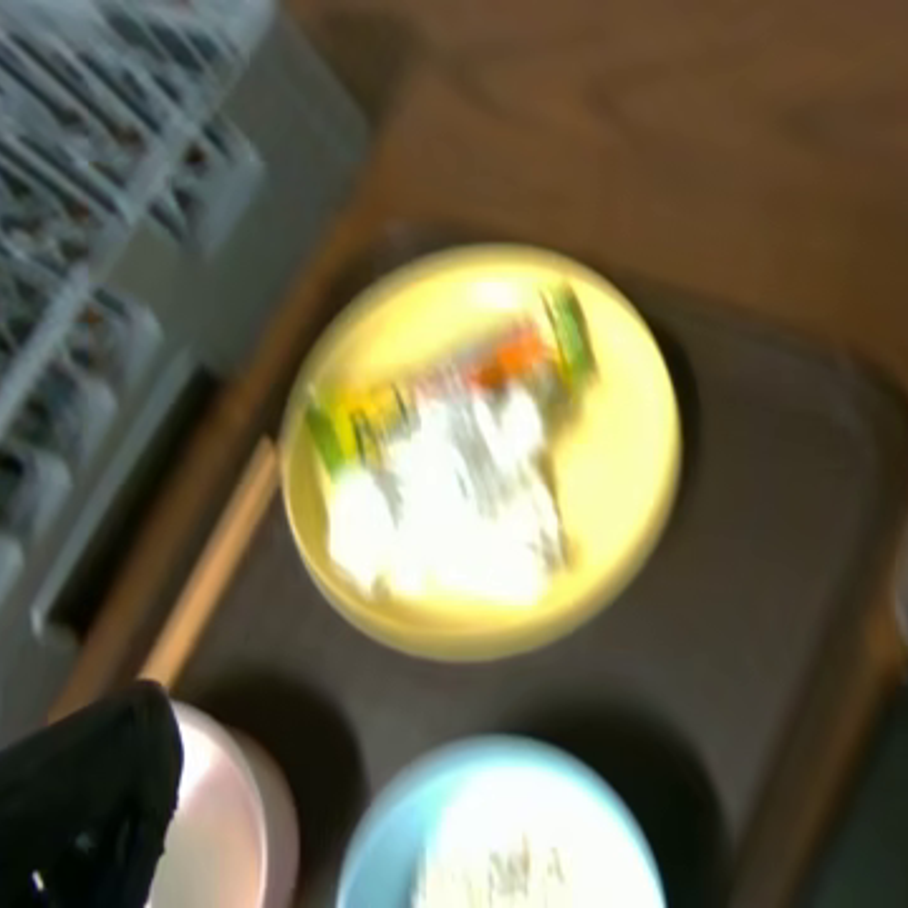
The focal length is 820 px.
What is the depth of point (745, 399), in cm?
36.7
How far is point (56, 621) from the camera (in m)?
0.388
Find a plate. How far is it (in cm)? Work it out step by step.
Location: (457, 293)
Edges: (287, 517), (672, 388)
Size in pixels = sqrt((672 - 287)**2 + (517 - 388)**2) = 406 px
Physical size ~ 18.6 cm
Depth = focal length * physical size / size in pixels = 820 * 18.6 / 406 = 37.6 cm
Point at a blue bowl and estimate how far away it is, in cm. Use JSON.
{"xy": [498, 785], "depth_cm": 32.4}
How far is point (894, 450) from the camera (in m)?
0.344
